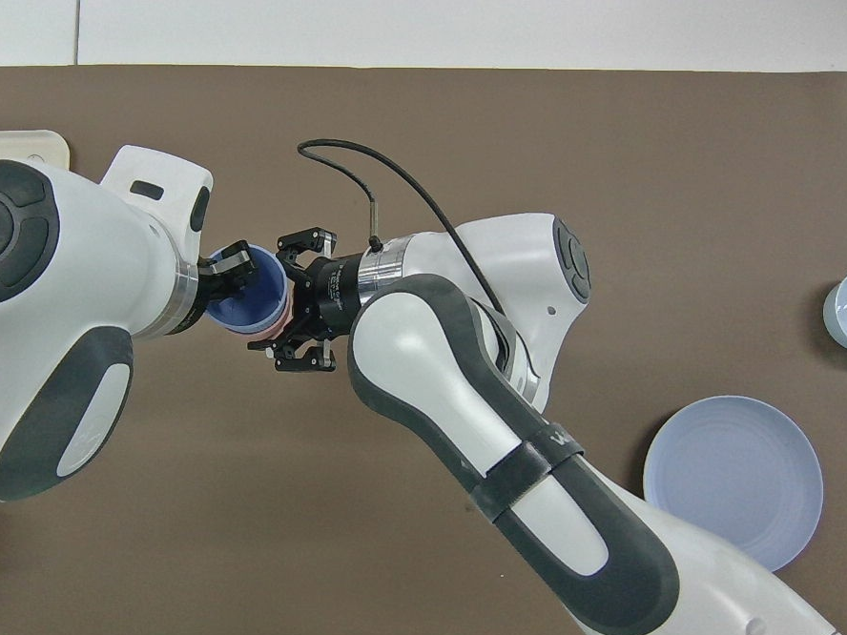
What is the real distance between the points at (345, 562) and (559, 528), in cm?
52.2
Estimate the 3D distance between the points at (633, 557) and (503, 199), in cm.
63.0
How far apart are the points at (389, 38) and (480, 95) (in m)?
0.152
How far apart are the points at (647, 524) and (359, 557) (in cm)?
53.5
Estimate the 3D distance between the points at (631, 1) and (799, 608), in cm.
86.1
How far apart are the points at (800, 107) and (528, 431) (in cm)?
82.5
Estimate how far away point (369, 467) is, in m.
0.842
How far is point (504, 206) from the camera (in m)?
0.879
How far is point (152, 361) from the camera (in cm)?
85.4
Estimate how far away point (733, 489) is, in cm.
82.9
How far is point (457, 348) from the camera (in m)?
0.399
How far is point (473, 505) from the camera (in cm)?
83.7
